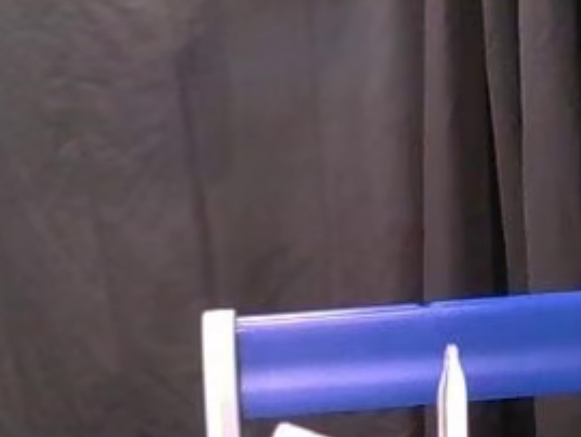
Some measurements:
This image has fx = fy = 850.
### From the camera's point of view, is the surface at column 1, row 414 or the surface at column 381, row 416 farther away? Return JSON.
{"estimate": "surface at column 1, row 414"}

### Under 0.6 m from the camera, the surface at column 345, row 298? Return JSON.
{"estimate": false}

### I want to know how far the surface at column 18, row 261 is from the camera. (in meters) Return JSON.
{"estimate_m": 1.39}

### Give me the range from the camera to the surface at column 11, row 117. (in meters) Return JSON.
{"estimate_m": 1.39}

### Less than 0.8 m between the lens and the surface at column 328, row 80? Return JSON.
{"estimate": false}

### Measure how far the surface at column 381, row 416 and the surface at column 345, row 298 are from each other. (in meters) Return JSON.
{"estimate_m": 0.19}

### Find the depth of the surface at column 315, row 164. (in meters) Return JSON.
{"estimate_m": 1.24}

